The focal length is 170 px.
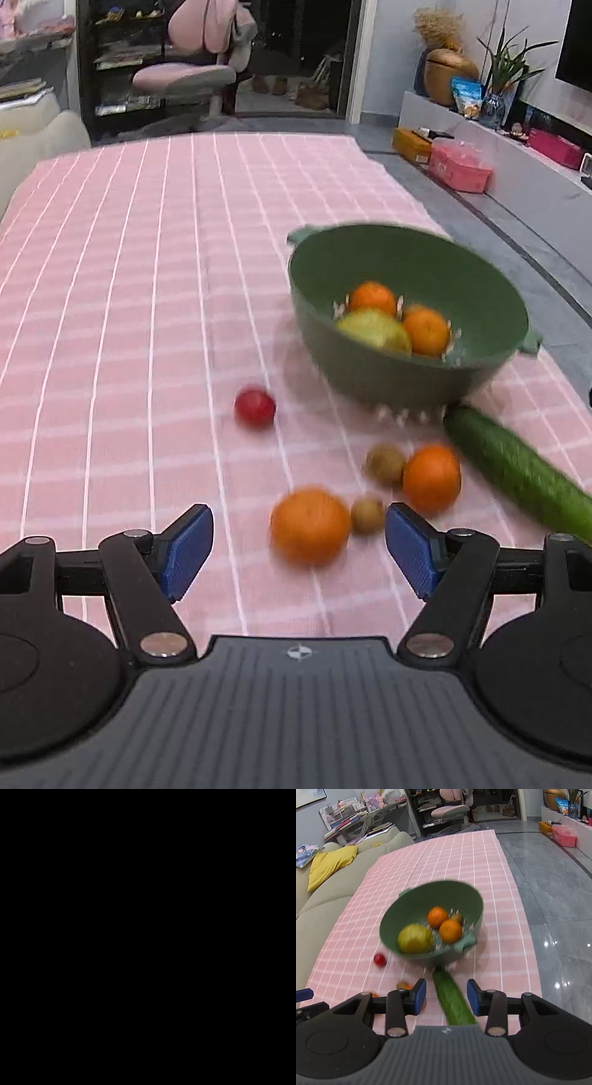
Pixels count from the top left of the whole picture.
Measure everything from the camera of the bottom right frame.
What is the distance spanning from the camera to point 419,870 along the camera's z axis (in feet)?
1.98

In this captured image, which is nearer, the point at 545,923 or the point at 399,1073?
the point at 399,1073

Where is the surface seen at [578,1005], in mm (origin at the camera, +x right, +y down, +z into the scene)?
(545, 276, 485)

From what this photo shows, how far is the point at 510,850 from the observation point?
138.7 cm

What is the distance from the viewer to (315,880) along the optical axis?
96.9 cm

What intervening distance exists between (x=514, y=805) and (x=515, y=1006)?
3413mm

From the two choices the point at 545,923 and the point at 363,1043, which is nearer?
the point at 363,1043

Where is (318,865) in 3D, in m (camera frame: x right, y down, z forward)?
(-1.022, -0.588, 1.013)

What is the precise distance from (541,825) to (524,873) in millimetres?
1220

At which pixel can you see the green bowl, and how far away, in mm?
(413,903), 372 mm

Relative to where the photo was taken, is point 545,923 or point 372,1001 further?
point 545,923

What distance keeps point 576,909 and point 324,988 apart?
1215 mm

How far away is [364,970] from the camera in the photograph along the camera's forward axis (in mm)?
357

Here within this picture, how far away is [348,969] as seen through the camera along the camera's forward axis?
0.38 meters

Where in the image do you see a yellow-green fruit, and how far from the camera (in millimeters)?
[415,938], 301 millimeters

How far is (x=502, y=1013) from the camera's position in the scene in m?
0.07

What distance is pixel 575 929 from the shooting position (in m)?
0.70

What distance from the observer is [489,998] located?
9.7cm

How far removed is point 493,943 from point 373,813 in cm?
169.6
